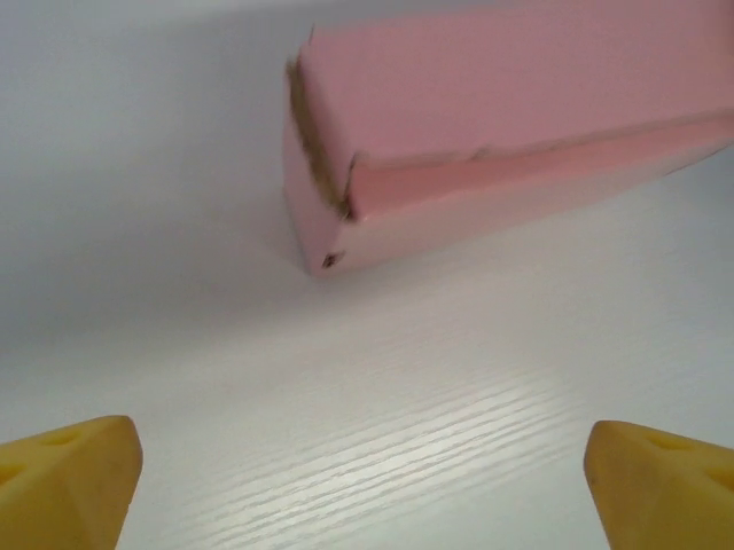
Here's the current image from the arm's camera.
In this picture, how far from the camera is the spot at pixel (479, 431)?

8 in

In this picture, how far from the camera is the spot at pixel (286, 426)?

7 in

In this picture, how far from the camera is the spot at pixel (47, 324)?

7 in

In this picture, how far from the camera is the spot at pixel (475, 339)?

8 in

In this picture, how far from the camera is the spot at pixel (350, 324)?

8 in

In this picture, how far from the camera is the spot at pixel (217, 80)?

7 in

